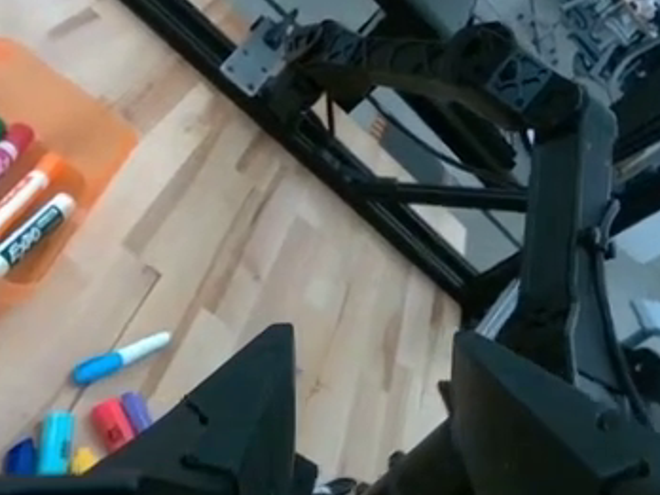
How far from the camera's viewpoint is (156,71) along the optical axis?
0.66 m

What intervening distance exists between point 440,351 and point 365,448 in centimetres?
20.9

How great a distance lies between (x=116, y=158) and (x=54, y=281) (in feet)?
0.38

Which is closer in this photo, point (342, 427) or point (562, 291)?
point (562, 291)

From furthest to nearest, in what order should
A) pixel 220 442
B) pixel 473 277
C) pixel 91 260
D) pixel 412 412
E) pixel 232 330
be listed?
pixel 473 277
pixel 412 412
pixel 232 330
pixel 91 260
pixel 220 442

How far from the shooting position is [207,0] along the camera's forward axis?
79.4 cm

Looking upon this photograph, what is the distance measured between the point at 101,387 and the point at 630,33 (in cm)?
527.9

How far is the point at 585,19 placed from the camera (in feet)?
16.00

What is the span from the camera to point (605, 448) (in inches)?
2.57

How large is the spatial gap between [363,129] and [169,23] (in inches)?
12.46

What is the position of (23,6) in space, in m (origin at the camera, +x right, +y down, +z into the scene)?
(-0.289, -0.227, 0.573)

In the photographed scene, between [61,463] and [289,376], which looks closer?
[289,376]

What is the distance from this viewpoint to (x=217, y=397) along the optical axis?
0.250ft

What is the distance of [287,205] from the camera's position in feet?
2.27

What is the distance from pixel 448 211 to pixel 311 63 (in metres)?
0.38

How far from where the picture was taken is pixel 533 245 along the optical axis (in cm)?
37.2

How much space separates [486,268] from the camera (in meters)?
0.88

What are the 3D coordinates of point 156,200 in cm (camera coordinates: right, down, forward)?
(-16.0, -4.4, 56.4)

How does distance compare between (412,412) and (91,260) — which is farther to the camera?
(412,412)

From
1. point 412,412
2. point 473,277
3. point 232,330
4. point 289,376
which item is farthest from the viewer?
point 473,277

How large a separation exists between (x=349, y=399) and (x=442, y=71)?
0.32m

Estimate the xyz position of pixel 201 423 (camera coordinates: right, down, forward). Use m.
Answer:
(-0.015, 0.020, 0.069)

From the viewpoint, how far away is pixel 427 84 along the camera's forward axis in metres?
0.49
